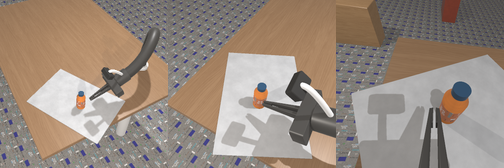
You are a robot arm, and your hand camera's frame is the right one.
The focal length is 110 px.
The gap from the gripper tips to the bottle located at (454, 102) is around 0.036 metres.
